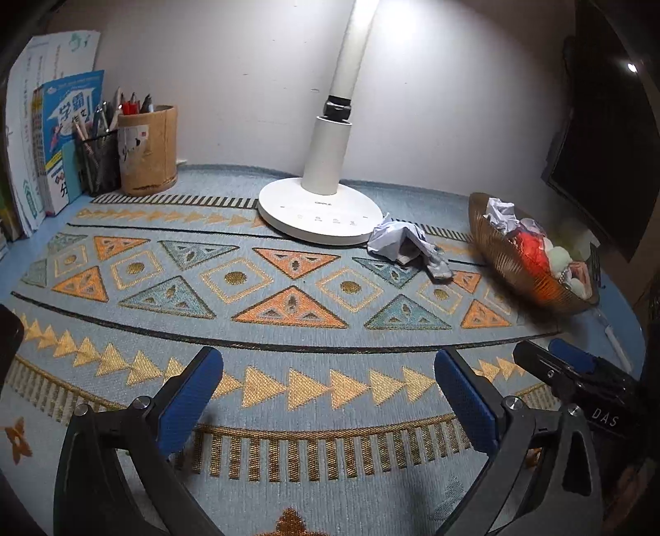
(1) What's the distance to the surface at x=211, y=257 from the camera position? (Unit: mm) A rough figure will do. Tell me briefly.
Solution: Approximately 216 millimetres.
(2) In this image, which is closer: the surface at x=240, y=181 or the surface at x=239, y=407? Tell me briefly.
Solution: The surface at x=239, y=407 is in front.
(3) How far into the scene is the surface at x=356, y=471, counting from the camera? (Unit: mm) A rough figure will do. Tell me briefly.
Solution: The camera is 109 millimetres from the surface at x=356, y=471.
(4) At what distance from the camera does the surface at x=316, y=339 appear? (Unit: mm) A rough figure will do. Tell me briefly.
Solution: Close to 176 millimetres.
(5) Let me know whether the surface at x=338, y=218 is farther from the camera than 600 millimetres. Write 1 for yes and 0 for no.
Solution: 0
